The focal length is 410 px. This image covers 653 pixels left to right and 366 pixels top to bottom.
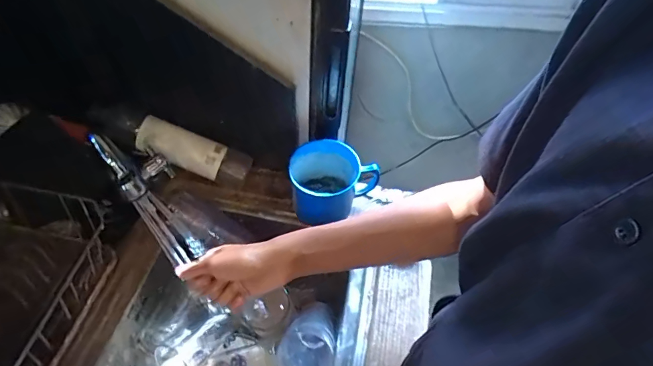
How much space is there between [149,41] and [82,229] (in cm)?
32.8

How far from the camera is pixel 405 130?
5.092 feet

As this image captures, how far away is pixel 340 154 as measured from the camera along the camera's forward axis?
2.266 ft

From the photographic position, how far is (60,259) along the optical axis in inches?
22.42

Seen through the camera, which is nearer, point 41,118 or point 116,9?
point 116,9

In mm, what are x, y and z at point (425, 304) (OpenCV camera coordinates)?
(146, 182, 604)

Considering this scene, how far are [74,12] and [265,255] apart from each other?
17.42 inches

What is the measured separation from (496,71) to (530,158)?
1.065 m

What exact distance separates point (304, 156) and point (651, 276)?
53.6 cm

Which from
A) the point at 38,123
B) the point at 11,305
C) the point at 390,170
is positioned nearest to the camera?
the point at 11,305

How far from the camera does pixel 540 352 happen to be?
210mm

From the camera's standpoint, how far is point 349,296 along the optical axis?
2.039ft

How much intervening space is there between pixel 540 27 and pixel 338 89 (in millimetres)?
846

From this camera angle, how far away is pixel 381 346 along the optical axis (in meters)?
0.564

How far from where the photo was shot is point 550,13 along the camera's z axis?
3.831ft

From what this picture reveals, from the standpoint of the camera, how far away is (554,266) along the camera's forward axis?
213 mm

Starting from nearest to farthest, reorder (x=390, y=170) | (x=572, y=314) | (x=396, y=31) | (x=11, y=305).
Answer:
(x=572, y=314)
(x=11, y=305)
(x=396, y=31)
(x=390, y=170)

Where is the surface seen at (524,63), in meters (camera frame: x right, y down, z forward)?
(0.585, -0.352, 1.255)

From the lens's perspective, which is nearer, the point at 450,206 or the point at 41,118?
the point at 450,206

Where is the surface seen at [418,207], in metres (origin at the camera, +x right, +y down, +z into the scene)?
(0.107, 0.030, 0.482)

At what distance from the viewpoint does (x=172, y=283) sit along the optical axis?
2.151ft

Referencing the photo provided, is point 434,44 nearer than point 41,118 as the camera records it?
No

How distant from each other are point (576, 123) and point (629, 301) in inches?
4.50
